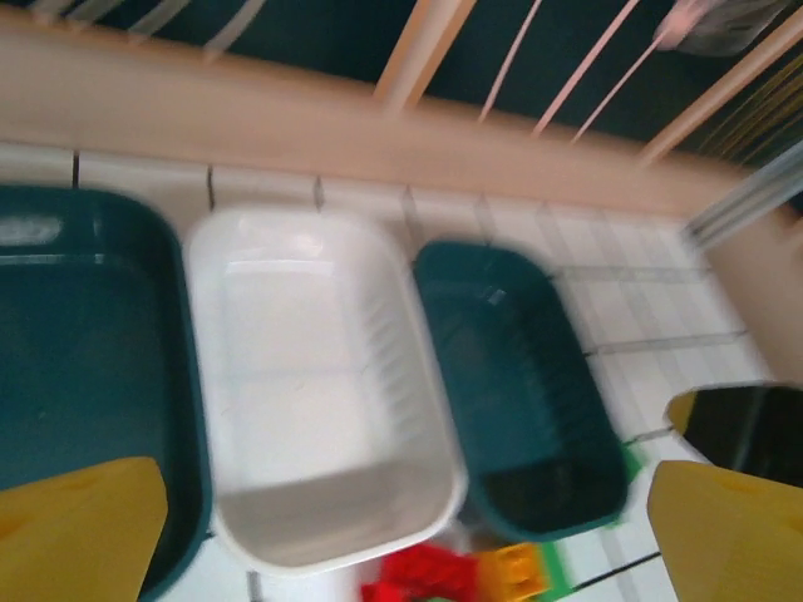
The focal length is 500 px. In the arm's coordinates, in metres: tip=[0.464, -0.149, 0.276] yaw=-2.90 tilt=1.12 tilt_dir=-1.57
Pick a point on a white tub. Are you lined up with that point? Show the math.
White tub: pixel (315, 376)
Where the gripper would land, going straight down: (205, 591)
Error right in the picture ≈ 0.049 m
Error up in the picture ≈ 0.145 m
Picture right, in the arm's axes = (cos(yaw), sin(yaw)) = (cos(-2.90), sin(-2.90)) = (-0.971, -0.239)
Picture up, in the arm's axes = (-sin(yaw), cos(yaw)) = (0.239, -0.971)
Move = error right × picture right + error up × picture up = 0.049 × (-0.971, -0.239) + 0.145 × (0.239, -0.971) = (-0.013, -0.153) m
Target = tip + move = (0.464, -0.149) + (-0.013, -0.153) = (0.451, -0.302) m
Distance to move = √((-0.013)² + (-0.153)²) = 0.154 m
Lined up (within 0.02 m)? 0.154 ≥ 0.02, so no
